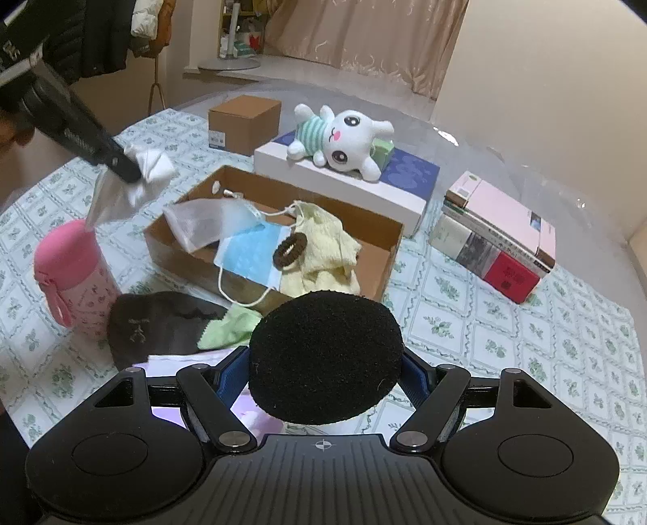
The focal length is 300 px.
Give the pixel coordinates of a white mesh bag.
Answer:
[206, 224]

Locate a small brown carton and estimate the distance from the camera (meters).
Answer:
[245,123], 0.595 meters

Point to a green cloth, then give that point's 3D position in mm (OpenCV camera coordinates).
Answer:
(231, 325), at (-94, 47, 300)

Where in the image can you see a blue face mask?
[251, 255]

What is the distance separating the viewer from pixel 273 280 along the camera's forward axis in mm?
394

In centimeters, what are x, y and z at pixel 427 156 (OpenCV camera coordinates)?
(31.4, -37.1, 81.9)

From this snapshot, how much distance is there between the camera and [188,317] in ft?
1.14

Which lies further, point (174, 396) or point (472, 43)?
point (472, 43)

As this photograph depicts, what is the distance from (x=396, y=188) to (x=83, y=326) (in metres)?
0.56

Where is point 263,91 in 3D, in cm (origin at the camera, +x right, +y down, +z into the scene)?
(-23.1, -74.0, 101.0)

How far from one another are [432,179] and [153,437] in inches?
26.42

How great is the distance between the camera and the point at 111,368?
0.966 feet

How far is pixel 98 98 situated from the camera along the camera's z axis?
1019 millimetres

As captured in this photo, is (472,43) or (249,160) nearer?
(249,160)

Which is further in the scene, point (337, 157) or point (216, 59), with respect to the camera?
point (216, 59)

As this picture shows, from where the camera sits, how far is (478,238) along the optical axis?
0.48 meters

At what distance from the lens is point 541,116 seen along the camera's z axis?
867 mm

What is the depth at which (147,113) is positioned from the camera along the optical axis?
1.40 m

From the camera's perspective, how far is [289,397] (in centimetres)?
11.0

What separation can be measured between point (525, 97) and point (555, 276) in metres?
0.84

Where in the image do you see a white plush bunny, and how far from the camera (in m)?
[344,139], 0.497 m

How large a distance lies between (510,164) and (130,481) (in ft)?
4.47

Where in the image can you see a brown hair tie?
[290,247]
